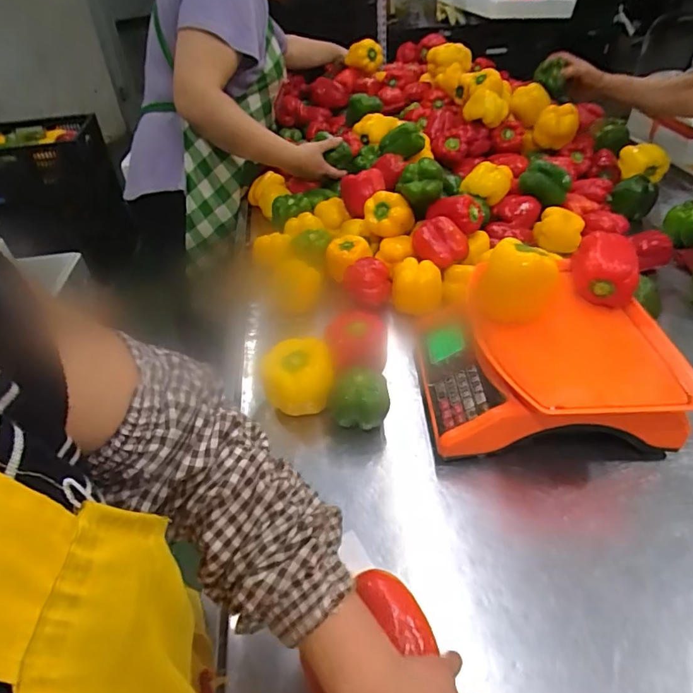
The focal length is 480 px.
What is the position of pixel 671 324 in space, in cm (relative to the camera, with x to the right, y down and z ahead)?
(55.1, -4.0, 84.9)

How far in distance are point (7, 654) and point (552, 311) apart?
585 millimetres

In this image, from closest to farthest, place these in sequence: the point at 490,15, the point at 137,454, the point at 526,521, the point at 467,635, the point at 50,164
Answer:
the point at 137,454 < the point at 467,635 < the point at 526,521 < the point at 490,15 < the point at 50,164

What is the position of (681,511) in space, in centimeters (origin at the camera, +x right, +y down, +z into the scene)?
(37.8, 18.5, 57.7)

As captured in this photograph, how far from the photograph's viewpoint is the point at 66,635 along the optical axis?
0.174m

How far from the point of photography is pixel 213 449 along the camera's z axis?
1.052 ft

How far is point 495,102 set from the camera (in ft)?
3.882

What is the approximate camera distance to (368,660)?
1.044 feet

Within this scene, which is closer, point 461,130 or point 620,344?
point 620,344

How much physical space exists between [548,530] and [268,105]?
3.816 ft

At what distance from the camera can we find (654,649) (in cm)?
47.4

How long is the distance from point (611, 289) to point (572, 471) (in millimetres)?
236

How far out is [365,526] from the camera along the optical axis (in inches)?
21.86

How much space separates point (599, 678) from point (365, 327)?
0.466m

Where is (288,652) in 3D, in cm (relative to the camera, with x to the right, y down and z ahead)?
(-5.6, 28.9, 47.2)

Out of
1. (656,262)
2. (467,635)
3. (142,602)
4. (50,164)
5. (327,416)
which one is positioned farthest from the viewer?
(50,164)

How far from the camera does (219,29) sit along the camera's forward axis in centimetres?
105.6

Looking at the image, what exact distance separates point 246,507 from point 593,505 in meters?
0.441

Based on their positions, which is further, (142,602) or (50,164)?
(50,164)

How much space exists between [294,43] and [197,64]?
1.271 meters

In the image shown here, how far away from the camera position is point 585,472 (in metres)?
0.616

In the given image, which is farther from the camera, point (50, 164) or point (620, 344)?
point (50, 164)

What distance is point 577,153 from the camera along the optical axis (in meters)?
1.203
